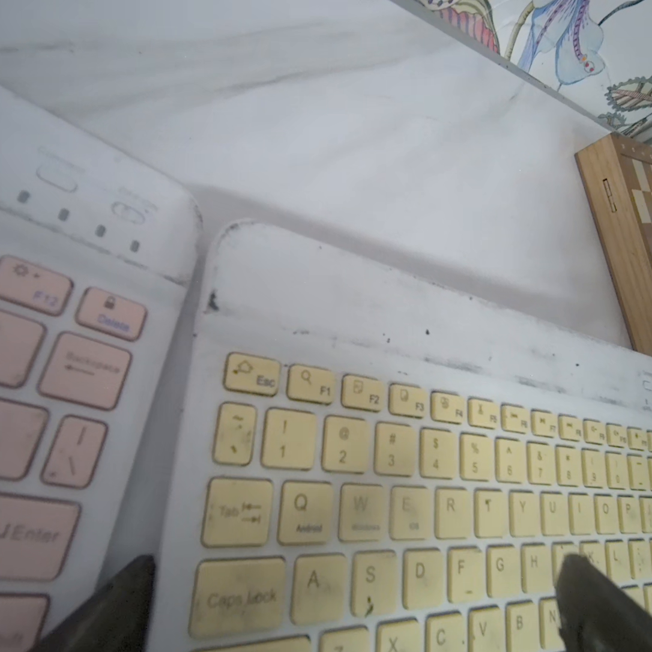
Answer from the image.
Question: What forward distance along the approach axis separates the fingertips from the yellow keypad near x=308, y=381? [centimeters] Use a full sentence.
Answer: The yellow keypad near x=308, y=381 lies ahead of the gripper tips, along the gripper axis, by 3.1 centimeters.

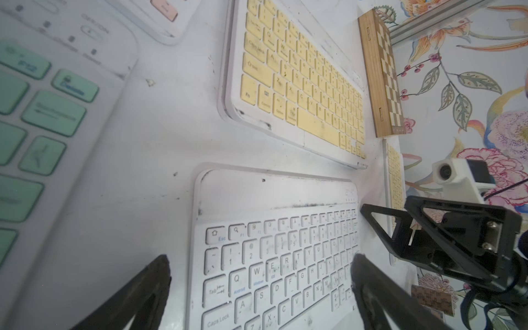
Question: What forward distance along the approach axis separates the fingertips from the mint green keypad near x=52, y=112? [centimeters] Use a full sentence.
Answer: The mint green keypad near x=52, y=112 lies ahead of the gripper tips, along the gripper axis, by 1.7 centimeters.

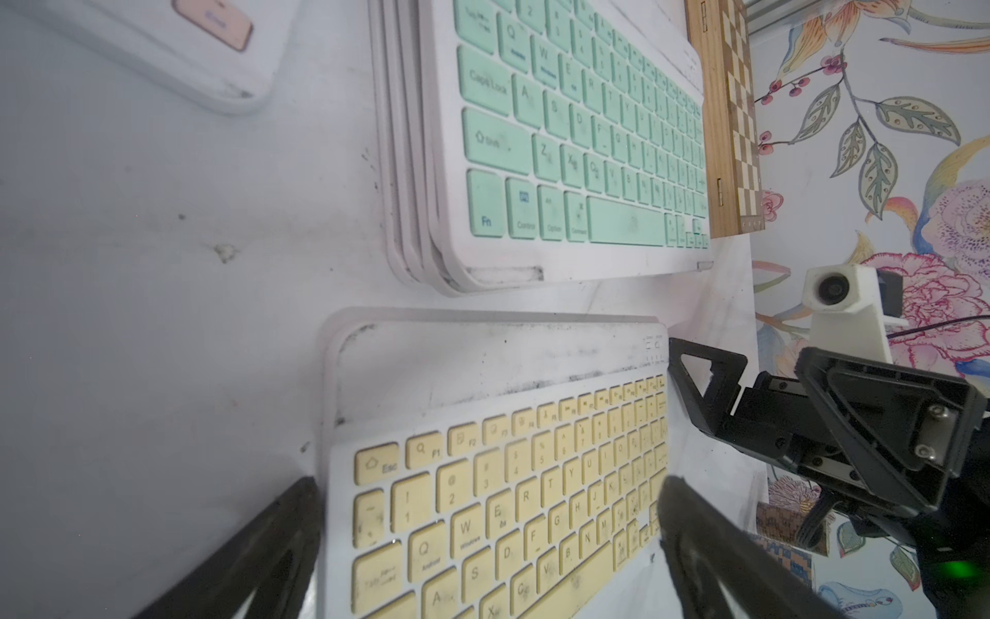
Question: What forward distance along the approach axis separates the fingertips from the mint keyboard near x=575, y=117? [centimeters] Use a full sentence.
Answer: The mint keyboard near x=575, y=117 lies ahead of the gripper tips, along the gripper axis, by 9.5 centimeters.

